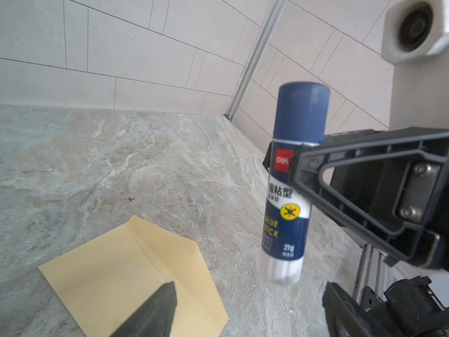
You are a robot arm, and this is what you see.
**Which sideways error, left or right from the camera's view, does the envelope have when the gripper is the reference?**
left

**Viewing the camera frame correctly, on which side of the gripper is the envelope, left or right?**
left

